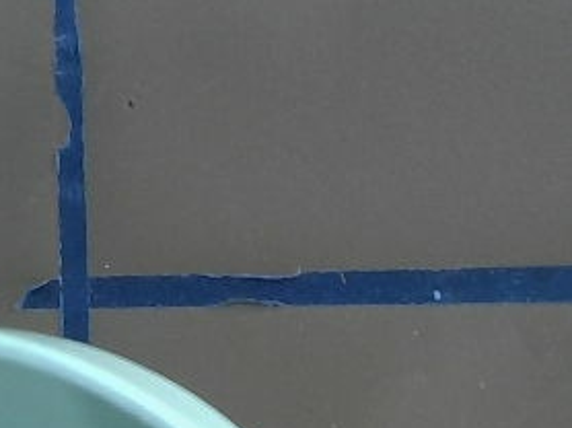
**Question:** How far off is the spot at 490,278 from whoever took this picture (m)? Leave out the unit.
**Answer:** 0.261

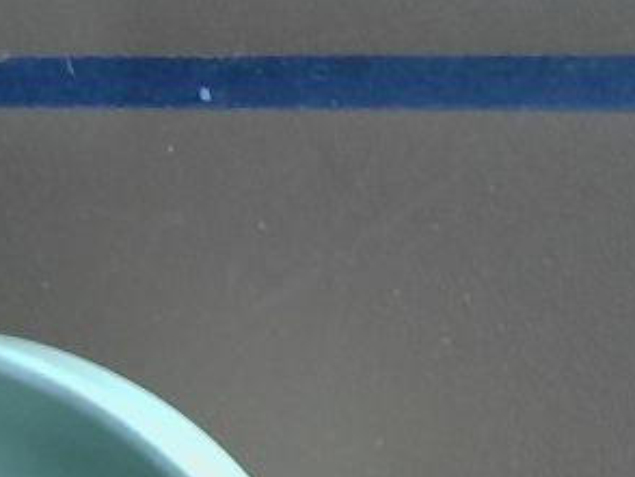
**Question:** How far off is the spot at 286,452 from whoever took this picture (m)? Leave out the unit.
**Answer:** 0.190

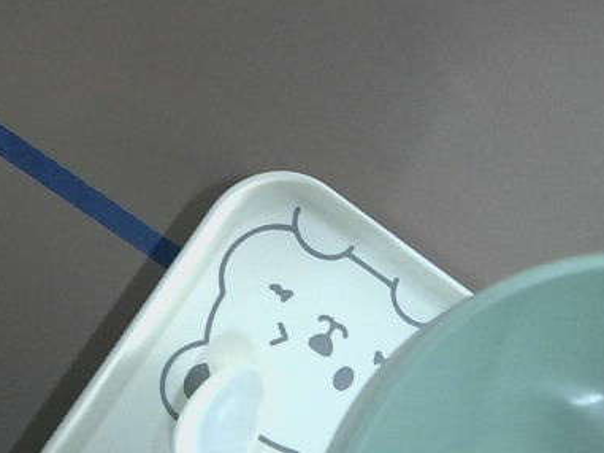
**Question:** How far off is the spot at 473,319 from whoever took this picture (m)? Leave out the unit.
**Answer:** 0.189

